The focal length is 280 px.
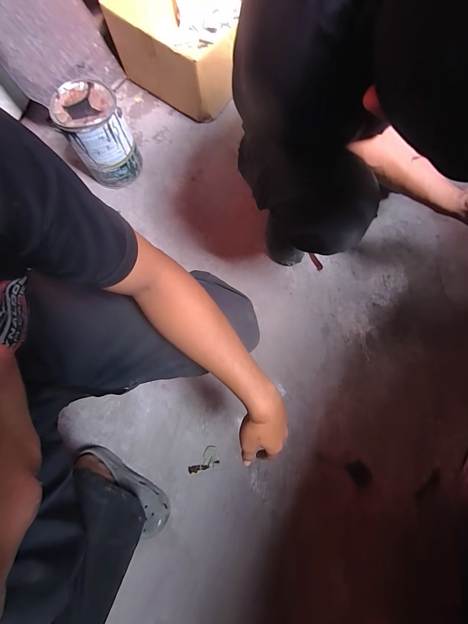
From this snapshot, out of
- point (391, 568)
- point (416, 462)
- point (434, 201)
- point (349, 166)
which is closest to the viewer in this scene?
point (349, 166)

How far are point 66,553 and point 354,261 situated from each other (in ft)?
2.70

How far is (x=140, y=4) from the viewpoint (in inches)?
32.40

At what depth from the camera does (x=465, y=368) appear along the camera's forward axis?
0.68 metres

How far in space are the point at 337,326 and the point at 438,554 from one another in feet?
1.70

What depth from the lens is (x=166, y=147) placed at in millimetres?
884

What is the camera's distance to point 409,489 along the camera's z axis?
660mm

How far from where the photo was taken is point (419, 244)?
783 mm

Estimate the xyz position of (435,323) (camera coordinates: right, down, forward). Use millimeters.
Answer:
(540, 32, 746)

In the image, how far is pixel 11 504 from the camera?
0.09 metres

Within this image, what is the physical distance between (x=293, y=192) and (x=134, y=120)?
0.72 meters

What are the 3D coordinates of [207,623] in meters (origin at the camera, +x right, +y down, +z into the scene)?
(-0.058, 0.689, 0.617)

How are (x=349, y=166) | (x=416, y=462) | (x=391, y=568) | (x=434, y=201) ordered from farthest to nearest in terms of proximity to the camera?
(x=416, y=462) → (x=391, y=568) → (x=434, y=201) → (x=349, y=166)

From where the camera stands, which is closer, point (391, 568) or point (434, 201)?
point (434, 201)

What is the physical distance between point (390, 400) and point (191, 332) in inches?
23.59

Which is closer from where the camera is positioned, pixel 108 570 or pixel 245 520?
pixel 108 570

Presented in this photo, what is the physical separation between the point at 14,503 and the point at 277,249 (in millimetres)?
741

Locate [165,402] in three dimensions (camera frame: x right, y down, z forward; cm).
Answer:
(-17.7, 23.4, 72.3)

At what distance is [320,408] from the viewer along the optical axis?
71.9cm

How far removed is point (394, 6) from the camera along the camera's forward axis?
0.19 metres

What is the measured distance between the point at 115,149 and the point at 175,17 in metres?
0.56

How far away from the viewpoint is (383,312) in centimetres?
75.4
